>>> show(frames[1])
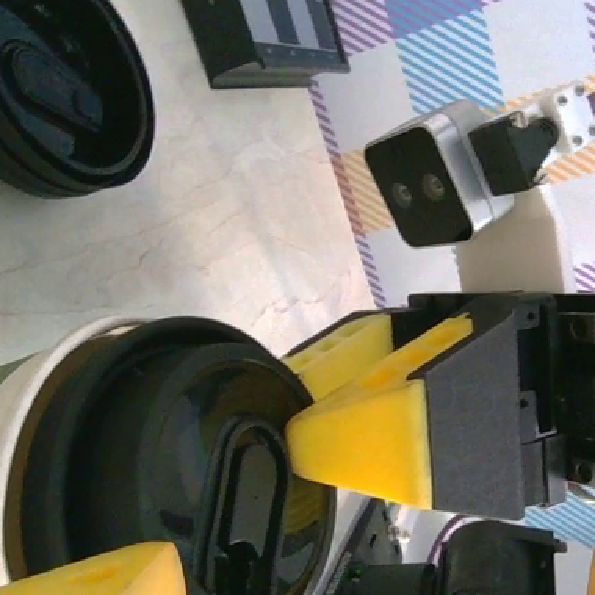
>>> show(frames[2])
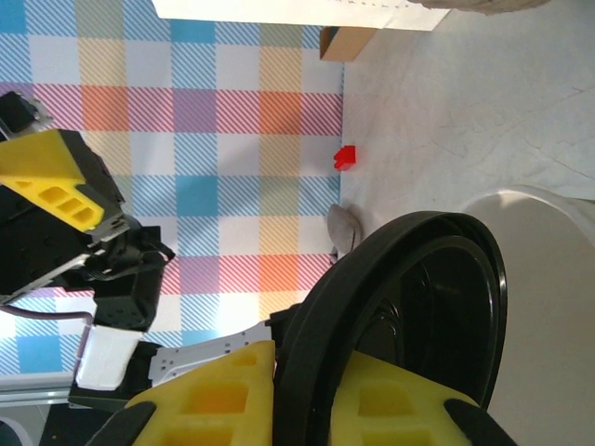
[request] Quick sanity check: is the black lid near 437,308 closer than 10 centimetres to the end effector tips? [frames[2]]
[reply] Yes.
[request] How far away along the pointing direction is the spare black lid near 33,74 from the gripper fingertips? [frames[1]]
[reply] Approx. 19.5 centimetres.
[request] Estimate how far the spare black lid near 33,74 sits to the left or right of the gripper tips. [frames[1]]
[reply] 13.7 centimetres left.
